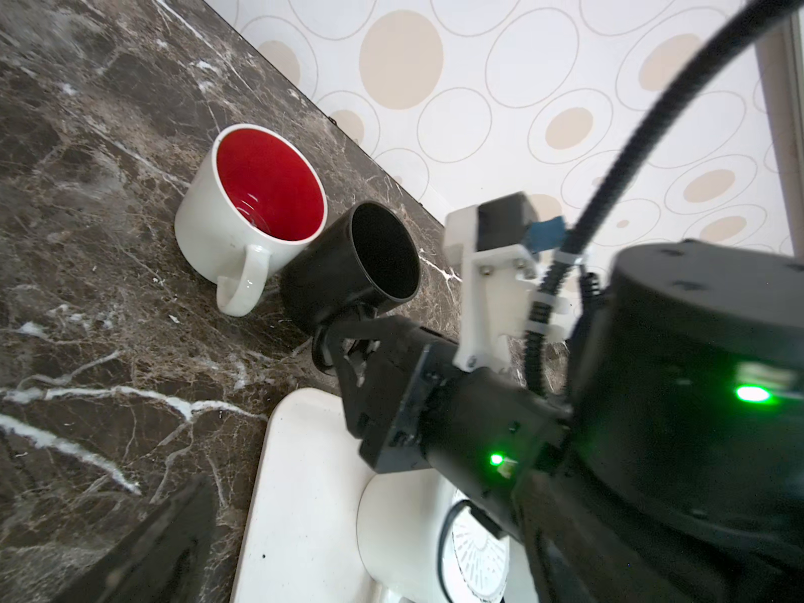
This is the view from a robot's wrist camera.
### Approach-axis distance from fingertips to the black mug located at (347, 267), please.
Something like 15.8 cm.

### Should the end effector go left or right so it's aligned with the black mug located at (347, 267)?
Left, that's it.

